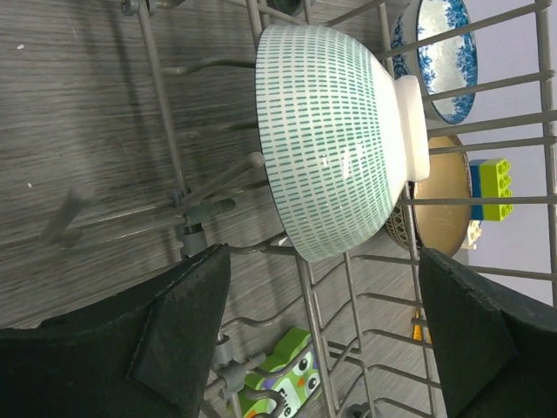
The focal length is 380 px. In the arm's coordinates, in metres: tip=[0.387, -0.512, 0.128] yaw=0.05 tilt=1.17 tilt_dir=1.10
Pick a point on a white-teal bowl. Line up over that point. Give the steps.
White-teal bowl: pixel (341, 115)
Where the gripper would land: (303, 255)
Error right in the picture ≈ -0.007 m (measured in the arm's xy plane; from this camera angle, the point appears right of the landing spot)
Error up in the picture ≈ 0.051 m
Picture right, in the arm's axes = (cos(yaw), sin(yaw)) = (cos(0.05), sin(0.05)) = (0.999, 0.050)
Picture up, in the arm's axes = (-sin(yaw), cos(yaw)) = (-0.050, 0.999)
Move = error right * picture right + error up * picture up = -0.007 * (0.999, 0.050) + 0.051 * (-0.050, 0.999) = (-0.010, 0.051) m
Target = tip + move = (0.387, -0.512) + (-0.010, 0.051) = (0.377, -0.461) m
Distance to move = sqrt((-0.010)^2 + 0.051^2) = 0.052 m
Lined up already (within 0.02 m)? 0.052 >= 0.02, so no
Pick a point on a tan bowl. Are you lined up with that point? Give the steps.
Tan bowl: pixel (441, 221)
Where the gripper would land: (303, 255)
Error right in the picture ≈ 0.228 m
Error up in the picture ≈ 0.020 m
Picture right, in the arm's axes = (cos(yaw), sin(yaw)) = (cos(0.05), sin(0.05)) = (0.999, 0.050)
Picture up, in the arm's axes = (-sin(yaw), cos(yaw)) = (-0.050, 0.999)
Move = error right * picture right + error up * picture up = 0.228 * (0.999, 0.050) + 0.020 * (-0.050, 0.999) = (0.227, 0.031) m
Target = tip + move = (0.387, -0.512) + (0.227, 0.031) = (0.614, -0.481) m
Distance to move = sqrt(0.227^2 + 0.031^2) = 0.229 m
Lined up (within 0.02 m)? 0.229 >= 0.02, so no
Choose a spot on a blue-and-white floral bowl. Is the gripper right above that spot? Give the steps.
Blue-and-white floral bowl: pixel (444, 63)
Where the gripper would land: (303, 255)
Error right in the picture ≈ 0.240 m
Error up in the picture ≈ 0.178 m
Picture right, in the arm's axes = (cos(yaw), sin(yaw)) = (cos(0.05), sin(0.05)) = (0.999, 0.050)
Picture up, in the arm's axes = (-sin(yaw), cos(yaw)) = (-0.050, 0.999)
Move = error right * picture right + error up * picture up = 0.240 * (0.999, 0.050) + 0.178 * (-0.050, 0.999) = (0.231, 0.190) m
Target = tip + move = (0.387, -0.512) + (0.231, 0.190) = (0.618, -0.322) m
Distance to move = sqrt(0.231^2 + 0.190^2) = 0.299 m
Lined up (within 0.02 m)? 0.299 >= 0.02, so no
